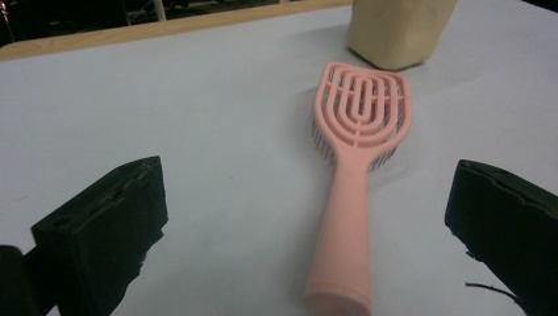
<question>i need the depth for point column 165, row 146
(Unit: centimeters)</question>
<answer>22</answer>
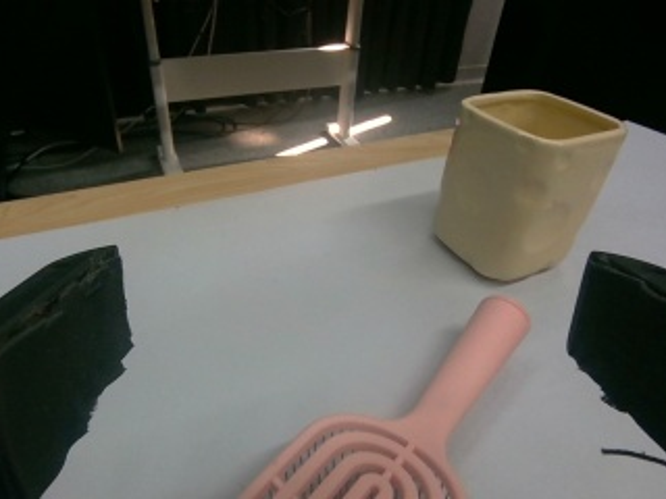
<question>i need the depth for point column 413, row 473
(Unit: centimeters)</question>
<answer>19</answer>
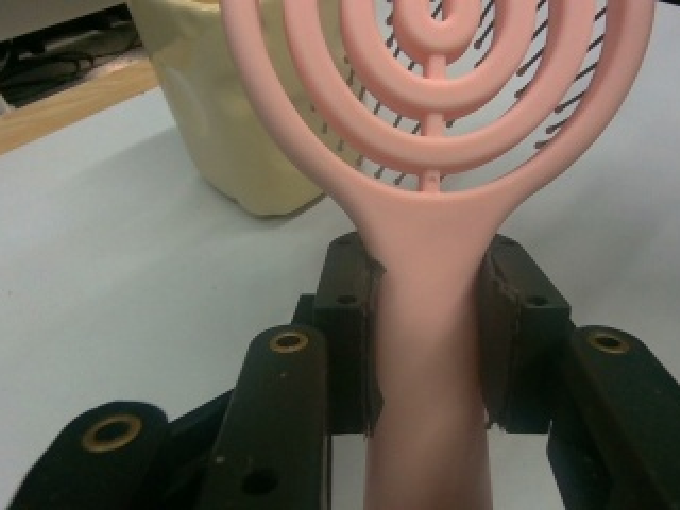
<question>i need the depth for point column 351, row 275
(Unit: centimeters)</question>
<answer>8</answer>
